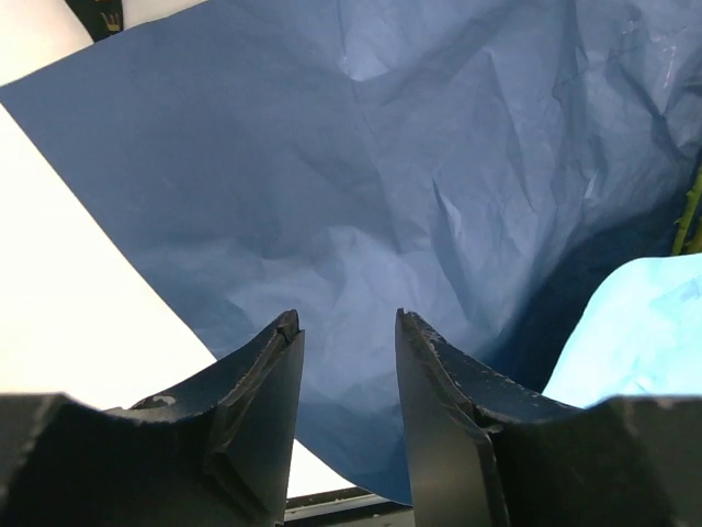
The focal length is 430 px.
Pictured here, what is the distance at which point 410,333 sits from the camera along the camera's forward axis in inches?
4.62

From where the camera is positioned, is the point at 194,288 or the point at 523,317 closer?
the point at 194,288

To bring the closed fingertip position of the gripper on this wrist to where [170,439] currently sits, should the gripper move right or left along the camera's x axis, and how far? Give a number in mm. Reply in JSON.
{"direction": "left", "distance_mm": 17}

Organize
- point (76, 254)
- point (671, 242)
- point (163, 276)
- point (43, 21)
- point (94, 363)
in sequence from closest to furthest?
point (163, 276), point (43, 21), point (76, 254), point (94, 363), point (671, 242)

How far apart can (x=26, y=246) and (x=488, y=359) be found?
265mm

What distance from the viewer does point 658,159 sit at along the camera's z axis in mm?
256

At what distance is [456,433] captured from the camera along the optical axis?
64 mm

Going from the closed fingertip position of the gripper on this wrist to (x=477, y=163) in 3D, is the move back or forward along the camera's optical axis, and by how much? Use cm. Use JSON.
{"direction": "forward", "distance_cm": 6.9}

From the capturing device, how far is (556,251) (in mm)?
260

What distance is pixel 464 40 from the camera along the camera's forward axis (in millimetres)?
202

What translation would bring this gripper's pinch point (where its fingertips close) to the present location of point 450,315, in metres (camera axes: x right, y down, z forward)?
(0.056, 0.008, 0.091)

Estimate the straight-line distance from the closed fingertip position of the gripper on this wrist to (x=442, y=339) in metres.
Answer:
0.045

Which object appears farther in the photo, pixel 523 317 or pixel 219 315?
pixel 523 317

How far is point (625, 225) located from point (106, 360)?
32.7 cm

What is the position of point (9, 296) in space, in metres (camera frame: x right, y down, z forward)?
(-0.184, 0.014, 0.227)

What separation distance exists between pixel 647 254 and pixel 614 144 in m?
0.085

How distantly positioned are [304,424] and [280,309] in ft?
0.281

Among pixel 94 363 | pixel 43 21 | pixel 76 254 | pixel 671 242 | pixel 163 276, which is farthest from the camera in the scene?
pixel 671 242

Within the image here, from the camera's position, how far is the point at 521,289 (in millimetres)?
252

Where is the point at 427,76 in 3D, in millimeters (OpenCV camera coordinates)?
(34, -89, 198)

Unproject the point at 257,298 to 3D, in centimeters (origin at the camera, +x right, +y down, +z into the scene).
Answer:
(-4.1, 1.2, 18.4)

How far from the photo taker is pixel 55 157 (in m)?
0.136

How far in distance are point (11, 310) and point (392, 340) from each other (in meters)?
0.206

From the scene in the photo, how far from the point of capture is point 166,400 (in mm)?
72

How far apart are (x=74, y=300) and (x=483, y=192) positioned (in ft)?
0.746

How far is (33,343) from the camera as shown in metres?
0.239

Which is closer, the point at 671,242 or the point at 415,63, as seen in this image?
the point at 415,63
